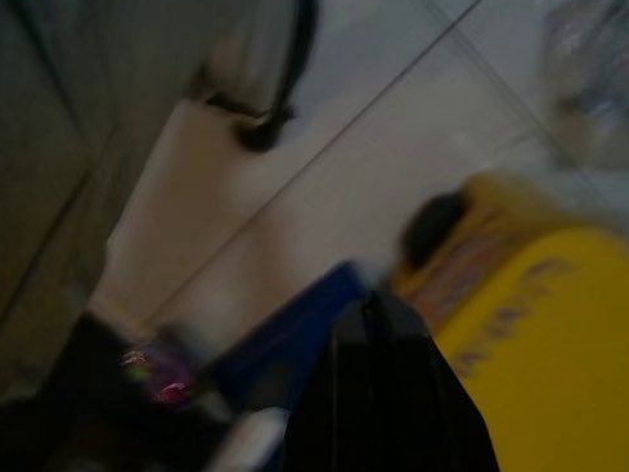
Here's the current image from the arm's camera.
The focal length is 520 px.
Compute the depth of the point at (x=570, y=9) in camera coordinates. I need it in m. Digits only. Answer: 0.553
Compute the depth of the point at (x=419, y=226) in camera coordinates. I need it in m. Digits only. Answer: 0.632
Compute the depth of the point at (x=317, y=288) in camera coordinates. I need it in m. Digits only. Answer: 0.697
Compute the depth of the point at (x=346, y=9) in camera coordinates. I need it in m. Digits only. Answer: 0.579
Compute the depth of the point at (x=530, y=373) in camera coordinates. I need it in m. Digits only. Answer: 0.404
